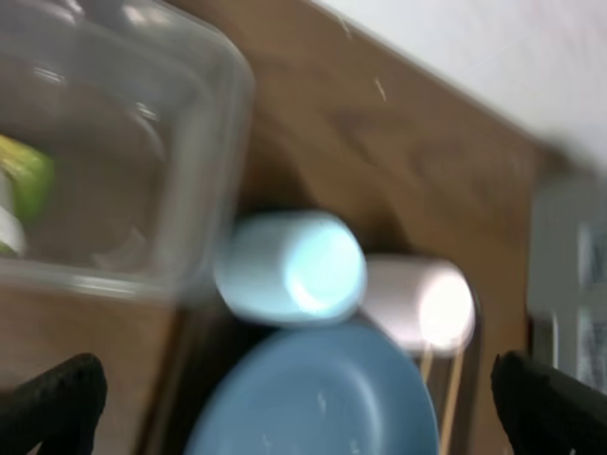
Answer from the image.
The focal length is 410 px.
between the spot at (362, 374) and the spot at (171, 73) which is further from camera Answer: the spot at (362, 374)
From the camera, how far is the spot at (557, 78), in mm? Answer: 437 millimetres
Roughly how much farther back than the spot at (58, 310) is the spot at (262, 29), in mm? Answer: 103 millimetres
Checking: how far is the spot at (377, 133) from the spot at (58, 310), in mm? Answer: 300 millimetres
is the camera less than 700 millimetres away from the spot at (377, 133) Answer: yes
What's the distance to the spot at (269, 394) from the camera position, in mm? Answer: 296 millimetres
